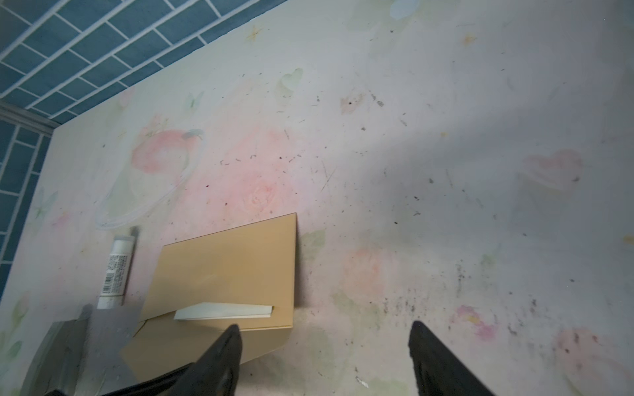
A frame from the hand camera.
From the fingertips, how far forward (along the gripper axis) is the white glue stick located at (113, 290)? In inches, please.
6.9 inches
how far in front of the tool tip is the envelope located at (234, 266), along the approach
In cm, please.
14.6 centimetres
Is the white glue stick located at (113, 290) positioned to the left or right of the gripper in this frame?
Left
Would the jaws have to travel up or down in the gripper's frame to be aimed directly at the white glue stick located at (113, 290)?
Down
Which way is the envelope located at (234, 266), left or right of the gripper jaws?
Left
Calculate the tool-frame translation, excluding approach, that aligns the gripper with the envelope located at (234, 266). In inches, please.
Left: 4.0 inches, then down: 3.5 inches
